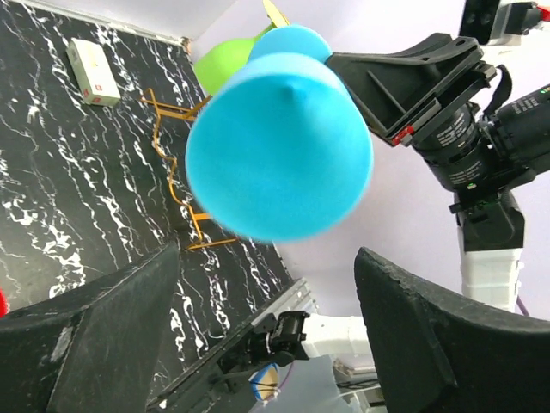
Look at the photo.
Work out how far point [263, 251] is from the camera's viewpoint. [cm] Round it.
85 centimetres or so.

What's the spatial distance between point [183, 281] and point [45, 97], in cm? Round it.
Somewhere around 39 centimetres.

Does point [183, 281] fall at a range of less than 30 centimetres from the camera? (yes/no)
no

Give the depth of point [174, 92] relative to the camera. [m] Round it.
0.82 metres or so.

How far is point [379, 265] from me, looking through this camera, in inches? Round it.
Approximately 5 inches.

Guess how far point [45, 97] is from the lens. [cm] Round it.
Depth: 55 centimetres.

